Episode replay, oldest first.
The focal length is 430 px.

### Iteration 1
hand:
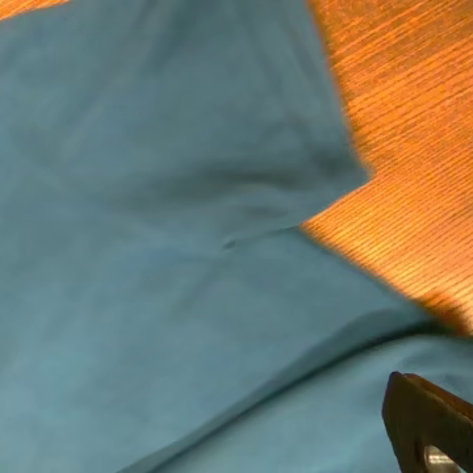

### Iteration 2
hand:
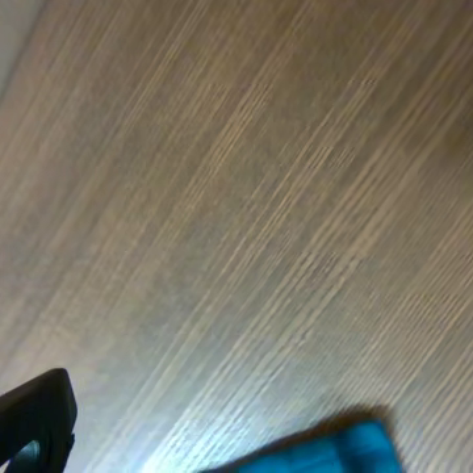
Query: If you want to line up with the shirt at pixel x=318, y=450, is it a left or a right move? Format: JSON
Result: {"result": "right"}
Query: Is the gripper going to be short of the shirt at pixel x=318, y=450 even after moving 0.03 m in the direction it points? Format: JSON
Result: {"result": true}
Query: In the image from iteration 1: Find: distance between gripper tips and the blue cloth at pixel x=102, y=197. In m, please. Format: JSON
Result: {"result_m": 0.170}
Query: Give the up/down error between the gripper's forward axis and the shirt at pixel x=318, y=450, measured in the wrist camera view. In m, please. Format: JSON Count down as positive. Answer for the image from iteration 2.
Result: {"down_m": 0.103}
